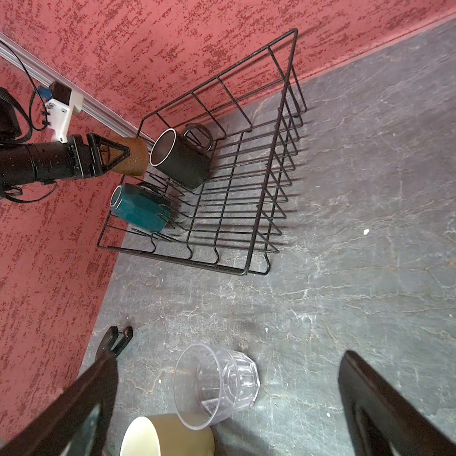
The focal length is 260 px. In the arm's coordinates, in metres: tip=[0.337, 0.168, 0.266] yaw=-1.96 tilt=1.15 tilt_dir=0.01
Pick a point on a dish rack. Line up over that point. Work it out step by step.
Dish rack: at (222, 227)
Spot straight below the gripper: (391, 382)
Offset right in the picture ≈ -0.219 m
Offset up in the picture ≈ 0.245 m
Picture right, in the arm's axes = (cos(yaw), sin(yaw)) = (cos(-1.96), sin(-1.96)) = (-0.379, -0.925)
Picture up, in the arm's axes = (-sin(yaw), cos(yaw)) = (0.925, -0.379)
Move = offset right × picture right + offset up × picture up = -0.219 × (-0.379, -0.925) + 0.245 × (0.925, -0.379) = (0.310, 0.110) m
Target = tip + move = (0.337, 0.168) + (0.310, 0.110) = (0.647, 0.278) m
Distance to move = √(0.310² + 0.110²) = 0.329 m
Lined up to begin with (within 0.02 m)? 0.329 ≥ 0.02, so no
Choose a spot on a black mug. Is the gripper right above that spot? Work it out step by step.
Black mug: at (179, 159)
Spot straight below the gripper: (391, 382)
Offset right in the picture ≈ -0.240 m
Offset up in the picture ≈ 0.348 m
Picture right, in the arm's axes = (cos(yaw), sin(yaw)) = (cos(-1.96), sin(-1.96)) = (-0.379, -0.925)
Picture up, in the arm's axes = (-sin(yaw), cos(yaw)) = (0.925, -0.379)
Move = offset right × picture right + offset up × picture up = -0.240 × (-0.379, -0.925) + 0.348 × (0.925, -0.379) = (0.413, 0.090) m
Target = tip + move = (0.337, 0.168) + (0.413, 0.090) = (0.750, 0.258) m
Distance to move = √(0.413² + 0.090²) = 0.423 m
Lined up (within 0.02 m)? 0.423 ≥ 0.02, so no
